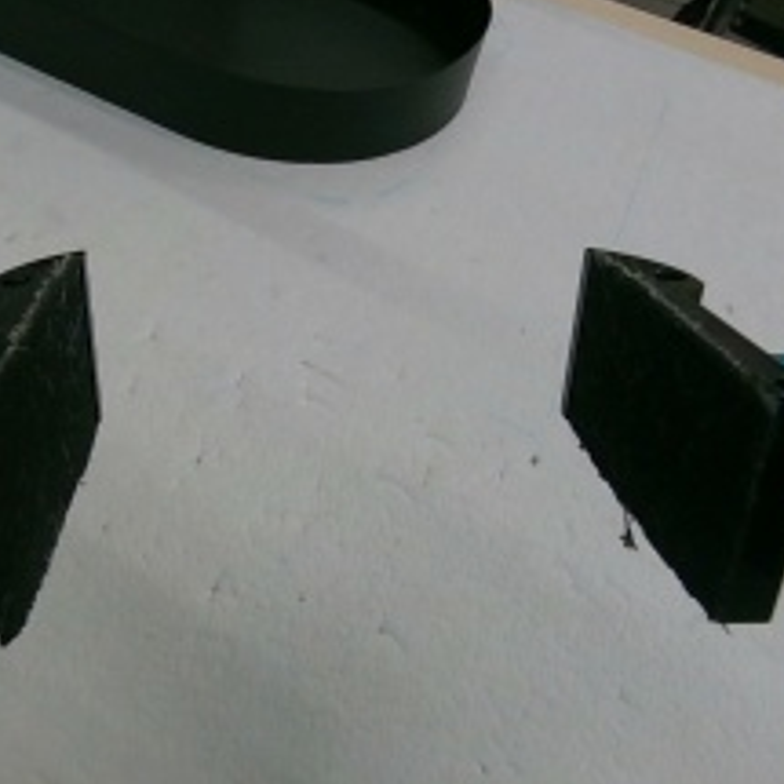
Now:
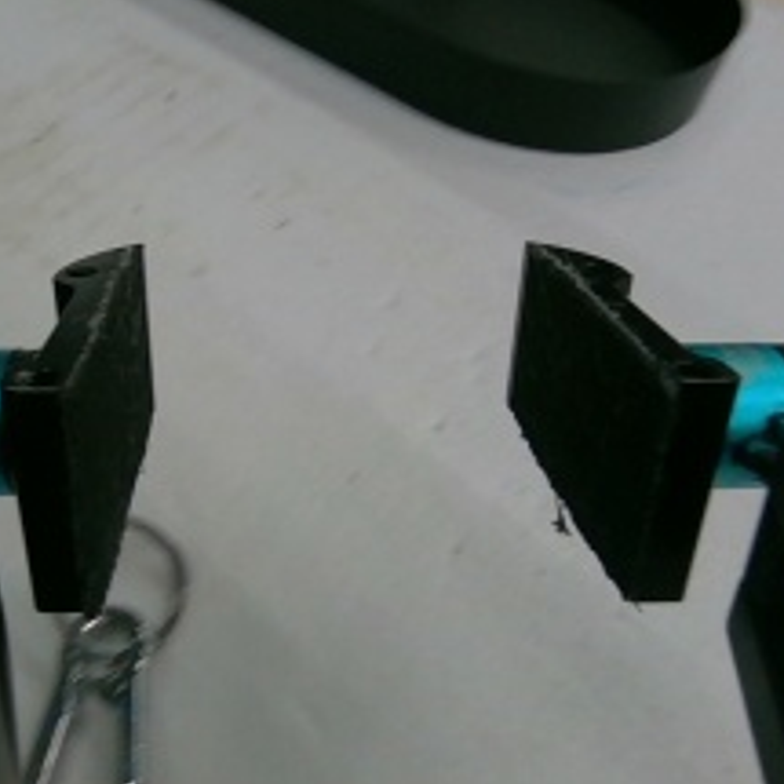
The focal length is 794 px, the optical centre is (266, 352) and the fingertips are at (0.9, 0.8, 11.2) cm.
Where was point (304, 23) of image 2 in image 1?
[59, 54]
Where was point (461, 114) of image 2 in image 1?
[223, 134]
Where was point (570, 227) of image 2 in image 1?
[337, 237]
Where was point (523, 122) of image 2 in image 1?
[285, 135]
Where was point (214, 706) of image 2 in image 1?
out of view
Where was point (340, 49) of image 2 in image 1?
[98, 78]
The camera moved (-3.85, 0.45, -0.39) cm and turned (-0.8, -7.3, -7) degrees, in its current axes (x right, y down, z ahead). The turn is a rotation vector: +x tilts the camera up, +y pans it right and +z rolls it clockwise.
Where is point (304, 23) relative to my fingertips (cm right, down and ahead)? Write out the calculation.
Match in image 1: (59, 54)
Lens distortion: small
Without the rotation = (59, 54) rotated by (0.8, 7.3, 7) degrees = (201, 31)
Parallax in x = 201 - 304 = -103 px
Pixels from centre = 201 - 266 = -65 px
Depth = (focal length * move right - pixels from centre * move ahead) / parallax = (794 * (-3.85) - (-65) * (-0.39)) / (-103) = (-3056.9 - 25.35) / (-103) = -3082.25 / (-103) = 29.9 cm
Right of the camera = (x - centre x) * depth / focal length = (304 - 266) * 29.9 / 794 = 1.4 cm
Down from the camera = (y - centre y) * depth / focal length = (23 - 352) * 29.9 / 794 = -12.4 cm
Offset = (right, down, depth) - fingertips = (1.4, -12.4, 29.9) - (0.9, 0.8, 11.2) = (0.5, -13.2, 18.7) cm
Would the fingertips close on that exact spot? no
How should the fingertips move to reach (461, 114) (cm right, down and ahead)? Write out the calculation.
Match in image 1: (223, 134)
Lens distortion: small
Without the rotation = (223, 134) rotated by (0.8, 7.3, 7) degrees = (352, 124)
Parallax in x = 352 - 461 = -109 px
Pixels from centre = 352 - 266 = 86 px
Depth = (focal length * move right - pixels from centre * move ahead) / parallax = (794 * (-3.85) - 86 * (-0.39)) / (-109) = (-3056.9 - (-33.54)) / (-109) = -3023.36 / (-109) = 27.7 cm
Right of the camera = (x - centre x) * depth / focal length = (461 - 266) * 27.7 / 794 = 6.8 cm
Down from the camera = (y - centre y) * depth / focal length = (114 - 352) * 27.7 / 794 = -8.3 cm
Offset = (right, down, depth) - fingertips = (6.8, -8.3, 27.7) - (0.9, 0.8, 11.2) = (5.9, -9.1, 16.5) cm
Would the fingertips close on that exact spot? no
